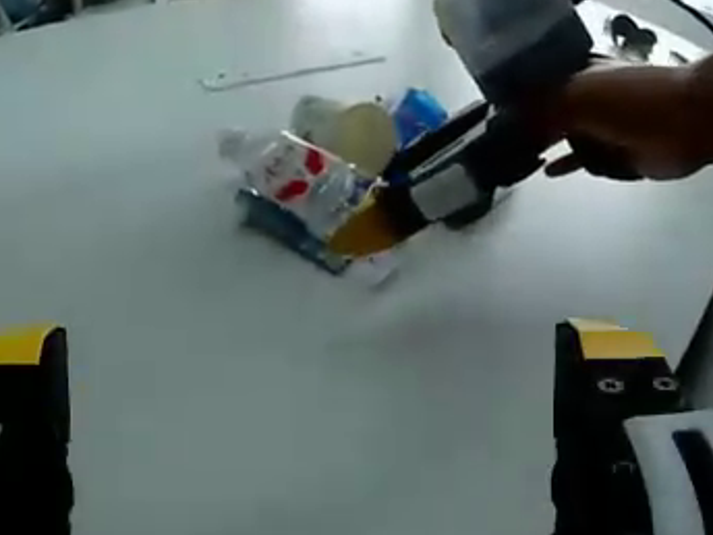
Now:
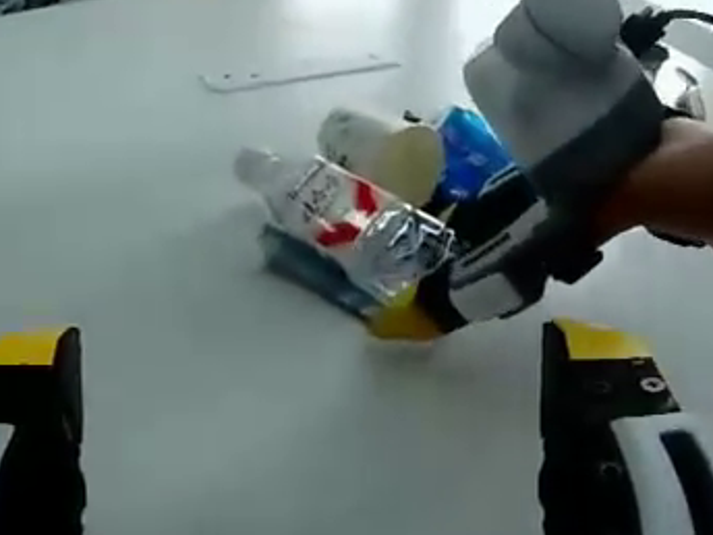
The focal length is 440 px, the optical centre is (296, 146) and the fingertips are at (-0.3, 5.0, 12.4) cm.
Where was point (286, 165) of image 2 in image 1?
[260, 142]
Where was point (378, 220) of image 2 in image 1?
[325, 177]
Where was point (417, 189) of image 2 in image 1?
[373, 159]
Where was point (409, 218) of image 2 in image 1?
[352, 174]
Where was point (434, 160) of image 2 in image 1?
[389, 136]
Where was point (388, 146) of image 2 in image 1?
[343, 120]
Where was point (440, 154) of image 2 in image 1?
[395, 132]
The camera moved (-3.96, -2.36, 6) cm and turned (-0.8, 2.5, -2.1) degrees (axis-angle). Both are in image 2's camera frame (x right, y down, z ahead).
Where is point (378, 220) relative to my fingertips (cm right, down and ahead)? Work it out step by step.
Match in image 1: (325, 177)
Lens distortion: small
With the camera's turn undone = (325, 177) rotated by (0.8, -2.5, 2.1) degrees = (305, 171)
Parallax in x = 305 − 378 = -73 px
Pixels from centre = 305 − 296 = 9 px
Depth = (focal length × move right − pixels from centre × move ahead) ÷ parallax = (440 × (-3.96) − 9 × 6) ÷ (-73) = (-1742.4 − 54) ÷ (-73) = -1796.4 ÷ (-73) = 24.6 cm
Right of the camera = (x − centre x) × depth ÷ focal length = (378 − 296) × 24.6 ÷ 440 = 4.6 cm
Down from the camera = (y − centre y) × depth ÷ focal length = (220 − 146) × 24.6 ÷ 440 = 4.1 cm
From the fingertips = (right, down, depth) − fingertips = (4.6, 4.1, 24.6) − (-0.3, 5.0, 12.4) = (4.9, -0.9, 12.2) cm
Between the fingers? no
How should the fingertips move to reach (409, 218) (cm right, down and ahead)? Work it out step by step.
Match in image 1: (352, 174)
Lens distortion: small
With the camera's turn undone = (352, 174) rotated by (0.8, -2.5, 2.1) degrees = (332, 169)
Parallax in x = 332 − 409 = -77 px
Pixels from centre = 332 − 296 = 36 px
Depth = (focal length × move right − pixels from centre × move ahead) ÷ parallax = (440 × (-3.96) − 36 × 6) ÷ (-77) = (-1742.4 − 216) ÷ (-77) = -1958.4 ÷ (-77) = 25.4 cm
Right of the camera ≈ 6.7 cm
Down from the camera ≈ 4.3 cm
From the fingertips = (right, down, depth) − fingertips = (6.7, 4.3, 25.4) − (-0.3, 5.0, 12.4) = (7.0, -0.7, 13.0) cm
Between the fingers? no
